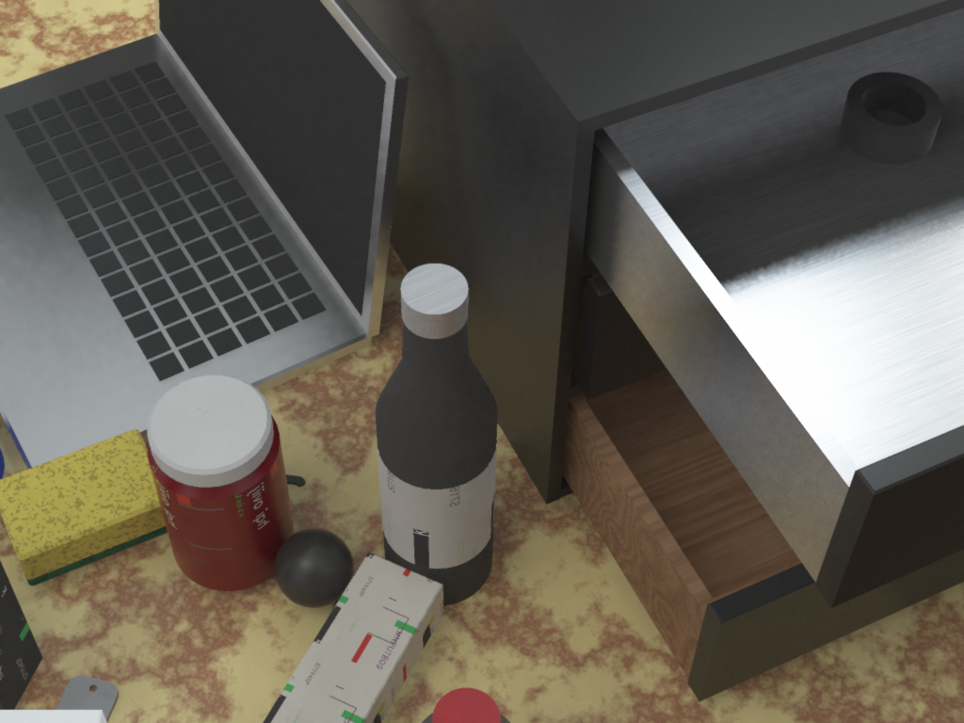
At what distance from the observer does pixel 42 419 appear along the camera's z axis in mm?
926

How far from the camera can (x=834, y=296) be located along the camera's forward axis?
73.9 cm

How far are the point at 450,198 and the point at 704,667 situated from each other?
0.946 ft

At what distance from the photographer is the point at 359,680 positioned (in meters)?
0.803

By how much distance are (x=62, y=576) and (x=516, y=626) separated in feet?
0.827

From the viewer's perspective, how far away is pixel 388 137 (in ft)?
2.801

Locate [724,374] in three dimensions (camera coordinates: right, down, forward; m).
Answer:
(0.101, 0.005, 0.661)

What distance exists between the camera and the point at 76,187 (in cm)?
104.2

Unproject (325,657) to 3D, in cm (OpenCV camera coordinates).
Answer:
(-8.0, 15.1, 81.0)

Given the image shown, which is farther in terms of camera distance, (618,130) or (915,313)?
(618,130)

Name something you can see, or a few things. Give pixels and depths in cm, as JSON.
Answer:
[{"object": "bottle", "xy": [438, 441], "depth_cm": 75.2}, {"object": "laptop", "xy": [192, 213], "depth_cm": 103.0}]

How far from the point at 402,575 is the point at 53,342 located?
279 mm

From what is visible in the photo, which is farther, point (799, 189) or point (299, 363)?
point (299, 363)

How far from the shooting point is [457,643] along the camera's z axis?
85.3cm

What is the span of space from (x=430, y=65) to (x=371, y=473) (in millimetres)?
241

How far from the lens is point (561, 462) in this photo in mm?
881

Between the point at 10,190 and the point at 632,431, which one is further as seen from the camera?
the point at 10,190

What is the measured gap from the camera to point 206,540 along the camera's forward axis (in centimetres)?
82.4
